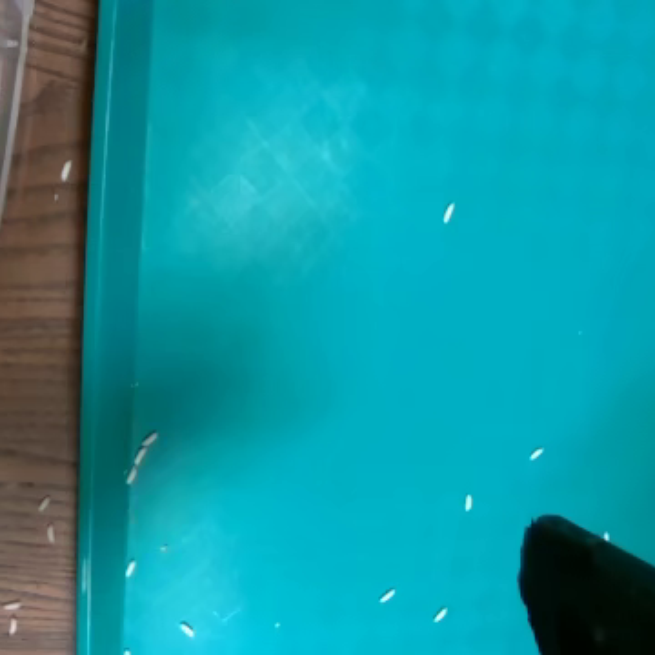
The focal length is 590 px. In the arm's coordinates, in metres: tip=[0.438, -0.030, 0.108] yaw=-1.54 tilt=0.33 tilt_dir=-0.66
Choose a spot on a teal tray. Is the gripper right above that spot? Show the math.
Teal tray: pixel (359, 339)
Where the gripper would land: (171, 363)
Gap right in the image ≈ 0.068 m
Gap up in the image ≈ 0.006 m
Image right, in the arm's axes = (cos(yaw), sin(yaw)) = (cos(-1.54), sin(-1.54)) = (0.031, -1.000)
Image up, in the arm's axes = (-sin(yaw), cos(yaw)) = (1.000, 0.031)
Move = gap right · image right + gap up · image up = 0.068 · (0.031, -1.000) + 0.006 · (1.000, 0.031) = (0.008, -0.068) m
New position = tip + move = (0.438, -0.030) + (0.008, -0.068) = (0.446, -0.098) m
Length of the move = √(0.008² + (-0.068)²) = 0.068 m
Lined up (within 0.02 m)? 0.068 ≥ 0.02, so no
